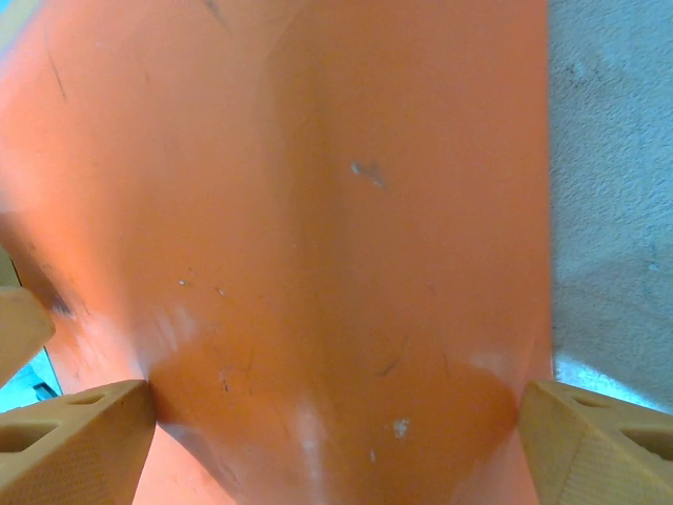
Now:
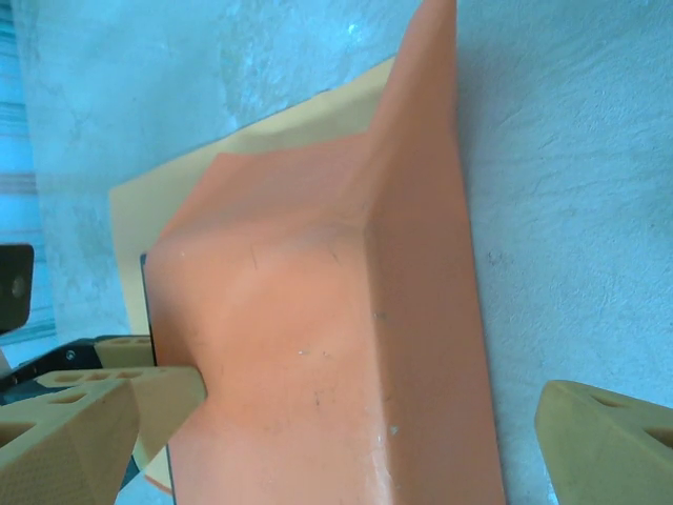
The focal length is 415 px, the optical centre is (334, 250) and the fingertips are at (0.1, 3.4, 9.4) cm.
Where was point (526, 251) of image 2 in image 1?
[654, 55]
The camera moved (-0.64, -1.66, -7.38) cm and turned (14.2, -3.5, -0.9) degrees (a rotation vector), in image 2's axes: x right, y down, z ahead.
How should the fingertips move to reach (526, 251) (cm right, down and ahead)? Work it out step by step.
In image 1: (654, 55)
Lens distortion: small
Without the rotation = (654, 55) rotated by (-14.2, 3.5, 0.9) degrees = (671, 168)
Shift in x = 671 - 526 = 145 px
Pixels from centre = 671 - 334 = 337 px
Depth = (focal length * move right - pixels from centre * move ahead) / shift = (415 * (-0.64) - 337 * (-7.38)) / 145 = (-265.6 - (-2487.06)) / 145 = 2221.46 / 145 = 15.3 cm
Right of the camera = (x - centre x) * depth / focal length = (526 - 334) * 15.3 / 415 = 7.1 cm
Down from the camera = (y - centre y) * depth / focal length = (251 - 250) * 15.3 / 415 = 0.0 cm
From the fingertips = (right, down, depth) - fingertips = (7.1, 0.0, 15.3) - (0.1, 3.4, 9.4) = (7.0, -3.4, 5.9) cm
Is that point where the fingertips would close? no
